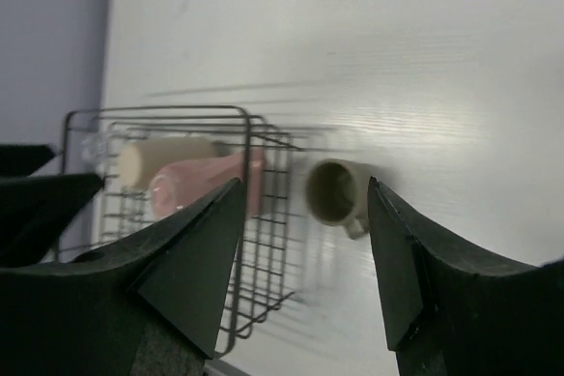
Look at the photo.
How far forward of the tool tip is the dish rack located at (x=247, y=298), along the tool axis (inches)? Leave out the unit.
3.0

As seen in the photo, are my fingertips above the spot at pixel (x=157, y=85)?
no

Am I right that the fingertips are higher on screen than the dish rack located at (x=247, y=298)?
yes

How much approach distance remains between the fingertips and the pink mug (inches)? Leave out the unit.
5.3

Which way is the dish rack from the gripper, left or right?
left

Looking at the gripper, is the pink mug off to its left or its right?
left

